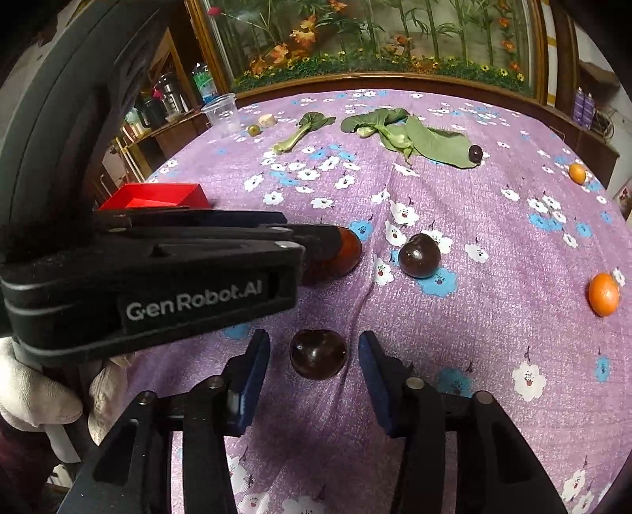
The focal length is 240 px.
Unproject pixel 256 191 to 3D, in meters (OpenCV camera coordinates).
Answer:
(-0.058, -0.085, 0.239)

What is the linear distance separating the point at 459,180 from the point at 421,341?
0.18 m

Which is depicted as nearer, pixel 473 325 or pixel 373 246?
pixel 473 325

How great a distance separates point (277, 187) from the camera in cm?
23.0

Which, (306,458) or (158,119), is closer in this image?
(306,458)

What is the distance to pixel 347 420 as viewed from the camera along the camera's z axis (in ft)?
0.34

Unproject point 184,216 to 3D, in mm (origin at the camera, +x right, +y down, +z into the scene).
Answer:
(-69, -30, 115)

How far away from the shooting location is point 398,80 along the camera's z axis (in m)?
0.83

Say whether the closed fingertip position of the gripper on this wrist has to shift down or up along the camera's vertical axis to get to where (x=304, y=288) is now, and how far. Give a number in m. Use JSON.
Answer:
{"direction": "up", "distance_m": 0.027}

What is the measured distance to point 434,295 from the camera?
0.442 feet

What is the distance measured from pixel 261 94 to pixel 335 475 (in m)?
1.51

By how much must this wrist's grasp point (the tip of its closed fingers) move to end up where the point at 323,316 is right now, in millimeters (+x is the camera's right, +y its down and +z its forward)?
(5, -11, 12)

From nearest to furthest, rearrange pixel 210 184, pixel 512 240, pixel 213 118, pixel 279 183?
1. pixel 512 240
2. pixel 279 183
3. pixel 210 184
4. pixel 213 118

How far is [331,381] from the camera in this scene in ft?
0.38

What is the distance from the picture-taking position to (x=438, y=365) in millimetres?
109

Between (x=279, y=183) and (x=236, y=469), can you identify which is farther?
(x=279, y=183)

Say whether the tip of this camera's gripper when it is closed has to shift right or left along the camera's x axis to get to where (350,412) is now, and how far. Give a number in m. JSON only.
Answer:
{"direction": "right", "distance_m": 0.018}

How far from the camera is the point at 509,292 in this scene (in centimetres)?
12.1

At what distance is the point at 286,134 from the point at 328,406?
379mm

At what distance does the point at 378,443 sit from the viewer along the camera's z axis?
0.09 m

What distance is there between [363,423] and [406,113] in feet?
1.33

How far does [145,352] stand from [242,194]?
0.607 ft

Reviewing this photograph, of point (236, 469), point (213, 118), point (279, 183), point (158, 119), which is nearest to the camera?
point (236, 469)

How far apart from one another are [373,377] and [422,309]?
62 mm

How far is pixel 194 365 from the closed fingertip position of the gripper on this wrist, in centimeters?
8.1

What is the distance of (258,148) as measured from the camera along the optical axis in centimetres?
33.3

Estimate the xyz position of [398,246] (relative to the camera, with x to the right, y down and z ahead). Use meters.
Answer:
(0.061, -0.019, 0.163)
